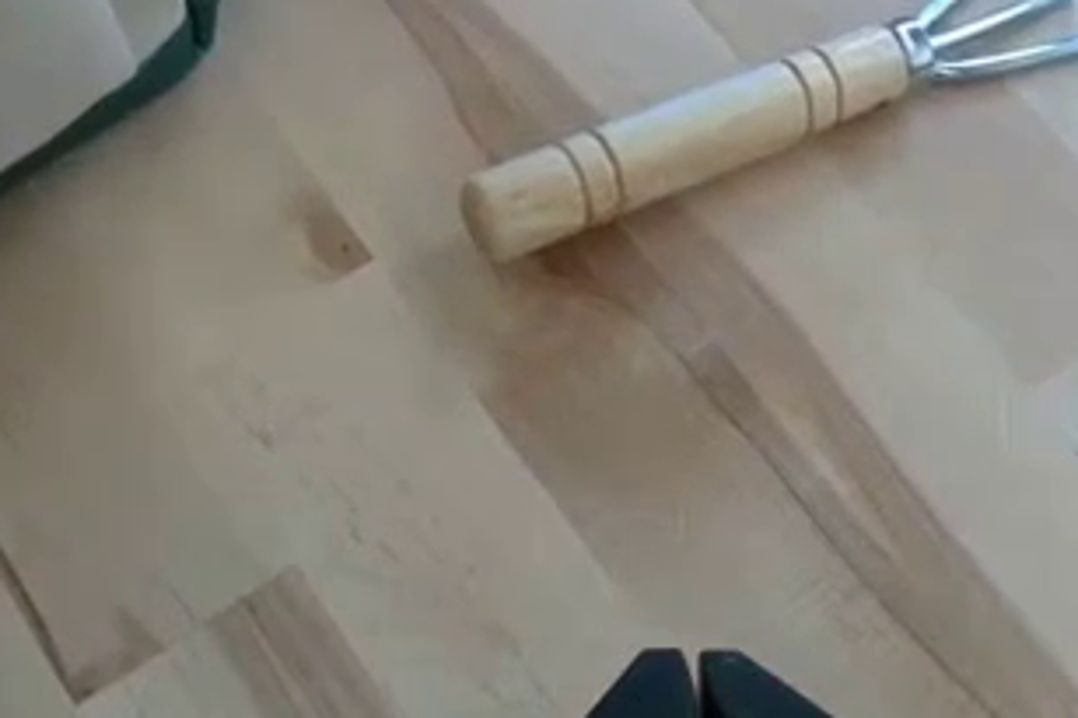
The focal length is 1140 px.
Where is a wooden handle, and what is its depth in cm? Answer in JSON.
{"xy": [568, 187], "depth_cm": 20.2}
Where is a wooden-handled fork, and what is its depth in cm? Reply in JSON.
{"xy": [649, 155], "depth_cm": 20.6}
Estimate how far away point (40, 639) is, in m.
0.194
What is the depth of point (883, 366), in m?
0.215
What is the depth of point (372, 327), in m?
0.213
